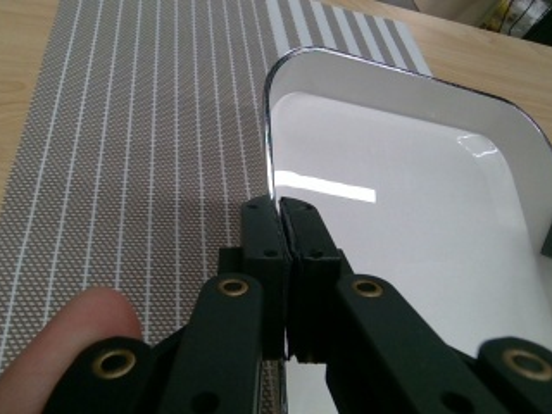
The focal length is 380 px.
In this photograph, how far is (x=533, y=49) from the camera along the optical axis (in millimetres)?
458

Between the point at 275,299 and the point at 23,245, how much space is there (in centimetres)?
12.5

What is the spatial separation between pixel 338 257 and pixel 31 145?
0.165m

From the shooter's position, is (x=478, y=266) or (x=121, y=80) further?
(x=121, y=80)

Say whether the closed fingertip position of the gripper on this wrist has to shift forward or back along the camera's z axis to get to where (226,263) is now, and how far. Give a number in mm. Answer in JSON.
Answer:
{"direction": "back", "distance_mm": 30}

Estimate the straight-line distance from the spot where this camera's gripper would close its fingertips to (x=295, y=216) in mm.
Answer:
25

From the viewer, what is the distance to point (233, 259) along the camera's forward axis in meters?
0.085

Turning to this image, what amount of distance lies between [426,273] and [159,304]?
0.109 m

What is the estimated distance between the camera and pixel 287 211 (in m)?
0.093

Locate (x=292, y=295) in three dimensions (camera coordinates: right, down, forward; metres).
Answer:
(0.003, 0.019, 0.079)

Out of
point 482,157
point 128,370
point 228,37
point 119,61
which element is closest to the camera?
point 128,370

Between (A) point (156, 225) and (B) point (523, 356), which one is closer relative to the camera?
(B) point (523, 356)

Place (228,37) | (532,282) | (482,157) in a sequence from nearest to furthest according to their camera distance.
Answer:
1. (532,282)
2. (482,157)
3. (228,37)

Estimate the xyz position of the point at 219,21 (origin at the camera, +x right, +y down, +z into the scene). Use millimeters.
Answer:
(-42, -137, 273)

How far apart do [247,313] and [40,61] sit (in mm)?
209

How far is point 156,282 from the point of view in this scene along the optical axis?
15.9 centimetres

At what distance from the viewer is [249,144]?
220mm

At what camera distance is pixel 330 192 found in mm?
148

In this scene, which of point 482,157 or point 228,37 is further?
point 228,37

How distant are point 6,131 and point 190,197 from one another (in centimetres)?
9.4

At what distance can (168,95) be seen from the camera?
21.7cm

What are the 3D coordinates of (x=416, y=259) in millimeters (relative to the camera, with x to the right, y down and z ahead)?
(55, 21, 153)

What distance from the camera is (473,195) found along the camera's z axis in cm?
18.2

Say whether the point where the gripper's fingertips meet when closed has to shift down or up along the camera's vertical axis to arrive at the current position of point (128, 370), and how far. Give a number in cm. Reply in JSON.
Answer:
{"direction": "down", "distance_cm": 1.6}

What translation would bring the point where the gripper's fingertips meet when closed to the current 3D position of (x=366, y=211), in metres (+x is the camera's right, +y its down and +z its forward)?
(0.036, -0.006, 0.038)

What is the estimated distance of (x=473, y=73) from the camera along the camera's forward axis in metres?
0.373

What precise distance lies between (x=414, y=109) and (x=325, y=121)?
0.049 m
